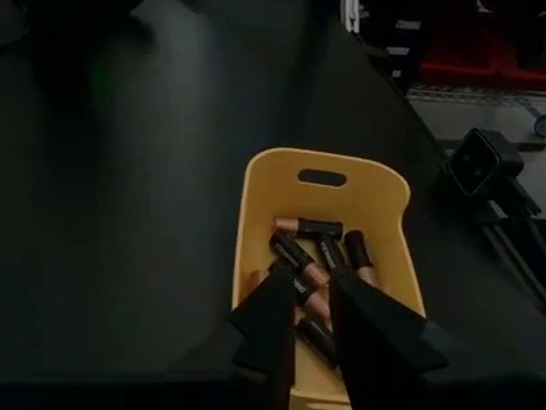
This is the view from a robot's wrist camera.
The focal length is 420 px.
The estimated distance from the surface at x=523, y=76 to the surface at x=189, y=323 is two hundred twenty-seven centimetres.
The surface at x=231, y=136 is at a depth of thirty-seven centimetres.
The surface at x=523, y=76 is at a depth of two hundred one centimetres.
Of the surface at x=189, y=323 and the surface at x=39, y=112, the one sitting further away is the surface at x=39, y=112.
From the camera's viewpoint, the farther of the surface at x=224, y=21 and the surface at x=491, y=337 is the surface at x=224, y=21.
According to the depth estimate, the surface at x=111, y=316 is twenty-four centimetres from the camera.
